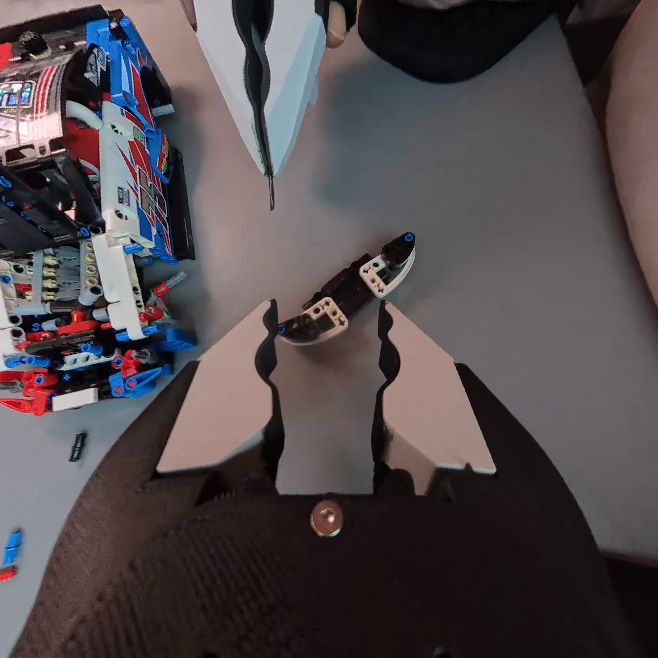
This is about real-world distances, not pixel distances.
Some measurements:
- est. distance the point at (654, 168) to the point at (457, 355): 15.1 cm
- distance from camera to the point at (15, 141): 14.5 cm
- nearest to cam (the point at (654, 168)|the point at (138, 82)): the point at (654, 168)
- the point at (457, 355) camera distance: 17.1 cm
